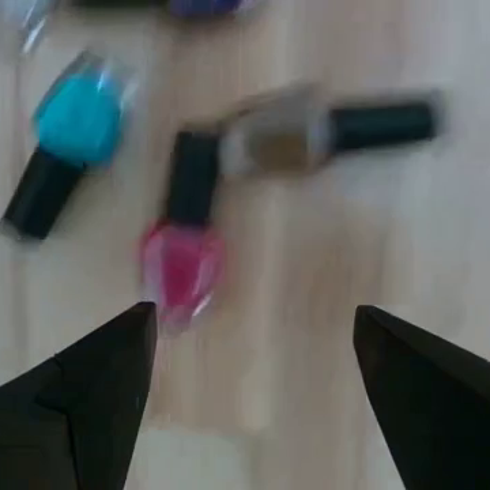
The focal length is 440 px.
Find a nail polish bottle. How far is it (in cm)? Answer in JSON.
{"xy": [181, 245], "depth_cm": 13.8}
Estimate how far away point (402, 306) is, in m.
0.146
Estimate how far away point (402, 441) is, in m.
0.083
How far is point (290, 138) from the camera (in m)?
0.130
